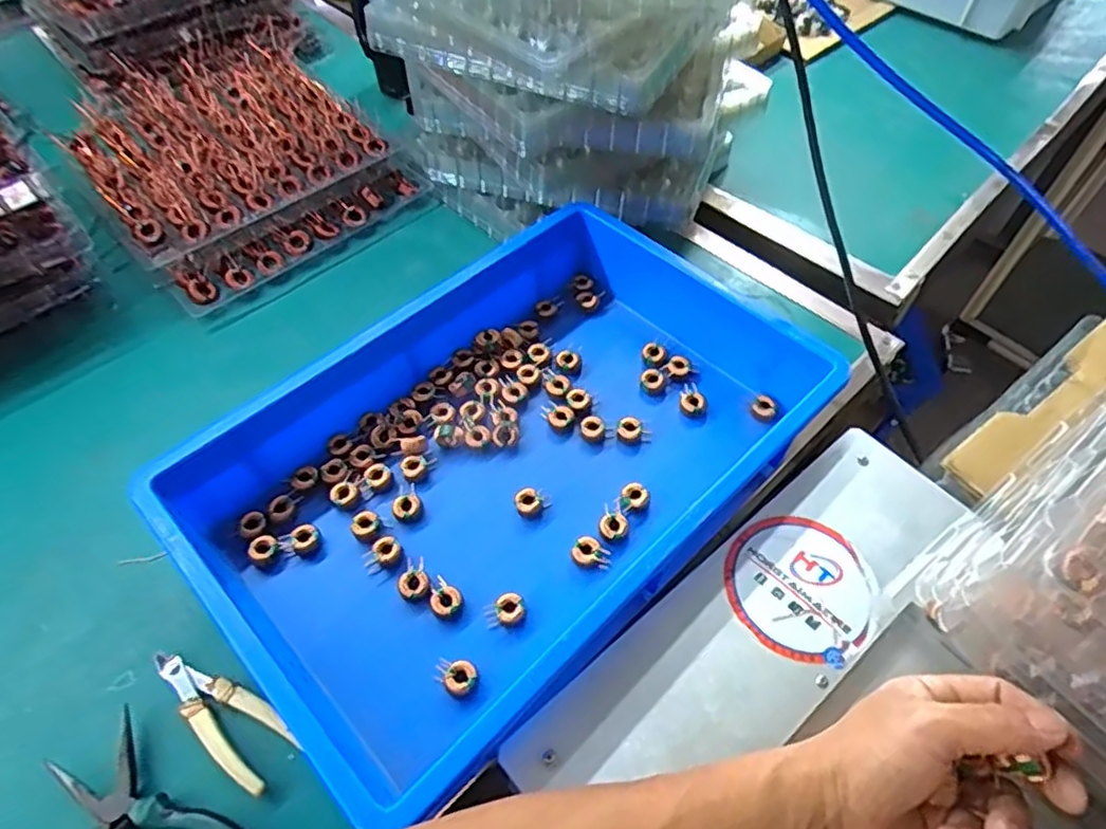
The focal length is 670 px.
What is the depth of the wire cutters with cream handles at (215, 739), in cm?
42.7
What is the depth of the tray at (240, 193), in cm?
72.8
